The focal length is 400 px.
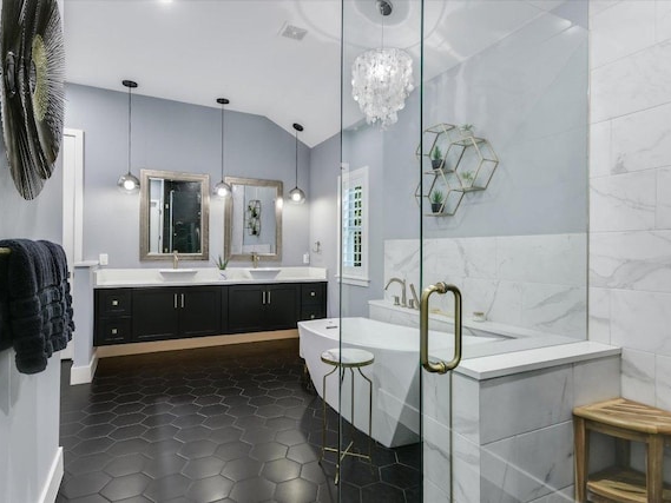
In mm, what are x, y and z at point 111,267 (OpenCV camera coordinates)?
(-2674, 197, 4706)

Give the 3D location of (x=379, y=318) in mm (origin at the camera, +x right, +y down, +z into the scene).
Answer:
(179, 276, 1627)

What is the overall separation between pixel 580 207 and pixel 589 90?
629 millimetres

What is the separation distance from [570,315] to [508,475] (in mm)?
904

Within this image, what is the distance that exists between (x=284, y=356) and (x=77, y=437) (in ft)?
7.53

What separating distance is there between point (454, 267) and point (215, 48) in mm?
3271

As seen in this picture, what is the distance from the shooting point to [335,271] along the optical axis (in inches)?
205

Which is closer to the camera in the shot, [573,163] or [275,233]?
[573,163]

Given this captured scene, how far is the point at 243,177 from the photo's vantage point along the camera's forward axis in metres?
5.45

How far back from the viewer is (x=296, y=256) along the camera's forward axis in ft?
19.1

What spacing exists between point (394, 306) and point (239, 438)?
65.8 inches

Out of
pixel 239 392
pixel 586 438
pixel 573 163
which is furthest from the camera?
pixel 239 392

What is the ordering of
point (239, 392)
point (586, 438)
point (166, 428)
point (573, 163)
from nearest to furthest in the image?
point (586, 438)
point (573, 163)
point (166, 428)
point (239, 392)

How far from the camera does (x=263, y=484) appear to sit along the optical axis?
2110mm

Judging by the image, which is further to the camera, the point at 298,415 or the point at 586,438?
the point at 298,415

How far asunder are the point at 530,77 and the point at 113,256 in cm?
462

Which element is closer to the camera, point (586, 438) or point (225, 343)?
point (586, 438)

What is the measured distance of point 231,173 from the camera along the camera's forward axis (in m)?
5.39

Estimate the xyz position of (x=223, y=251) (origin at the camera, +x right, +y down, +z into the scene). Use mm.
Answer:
(-1510, 0, 5321)

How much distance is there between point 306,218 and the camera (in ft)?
19.3

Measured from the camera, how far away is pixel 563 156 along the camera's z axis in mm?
2107

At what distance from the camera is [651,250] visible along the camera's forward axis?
1845 mm

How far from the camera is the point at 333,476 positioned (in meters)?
2.18
